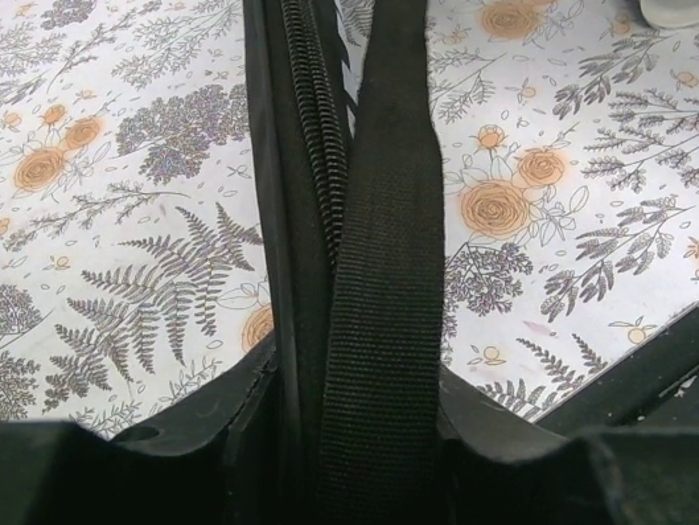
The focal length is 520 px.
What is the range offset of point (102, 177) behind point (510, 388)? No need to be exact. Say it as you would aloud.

Eleven centimetres

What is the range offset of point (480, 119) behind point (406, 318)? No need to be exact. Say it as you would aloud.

Twenty-five centimetres

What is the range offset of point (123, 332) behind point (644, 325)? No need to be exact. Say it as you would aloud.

Four centimetres

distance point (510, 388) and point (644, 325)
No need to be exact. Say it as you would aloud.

Eight centimetres

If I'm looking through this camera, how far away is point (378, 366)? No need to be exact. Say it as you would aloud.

Nine centimetres

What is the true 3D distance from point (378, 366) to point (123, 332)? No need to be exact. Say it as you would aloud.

Twenty-six centimetres

